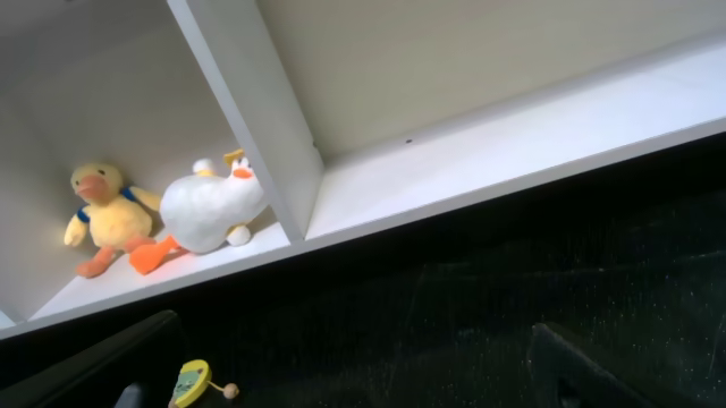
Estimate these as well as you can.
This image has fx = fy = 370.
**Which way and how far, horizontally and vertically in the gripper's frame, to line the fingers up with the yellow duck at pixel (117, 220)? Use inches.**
The gripper should go 11.3 in left and 5.5 in down.

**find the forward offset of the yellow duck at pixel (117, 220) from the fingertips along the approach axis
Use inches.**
Around 11.4 in to go.

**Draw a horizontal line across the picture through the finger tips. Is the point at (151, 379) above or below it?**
The point at (151, 379) appears below the finger tips in the picture.

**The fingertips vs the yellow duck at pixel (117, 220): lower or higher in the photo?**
The fingertips are lower in the photo.

